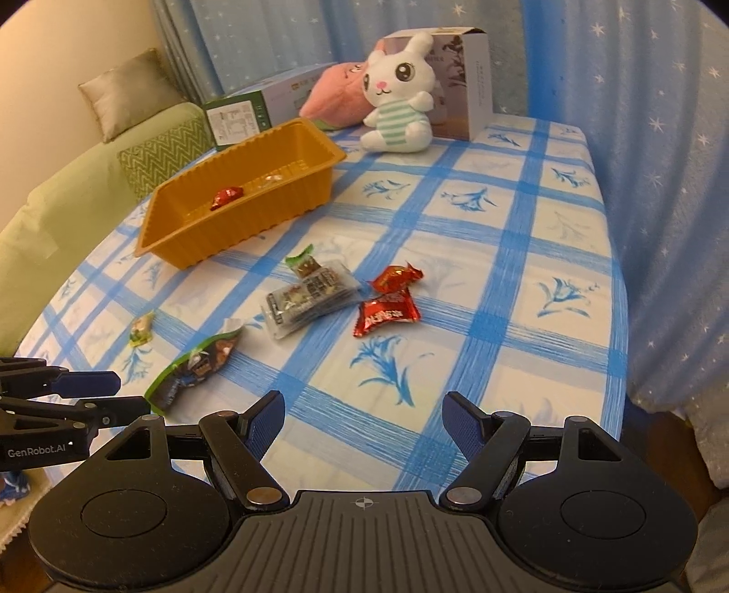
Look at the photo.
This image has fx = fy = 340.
Find the depth of the spot at (596, 158).
about 505 millimetres
Could you work out the distance between the spot at (596, 158) and the spot at (587, 186)?
about 269 millimetres
Estimate how far from the lens the spot at (521, 451) is.
about 76 millimetres
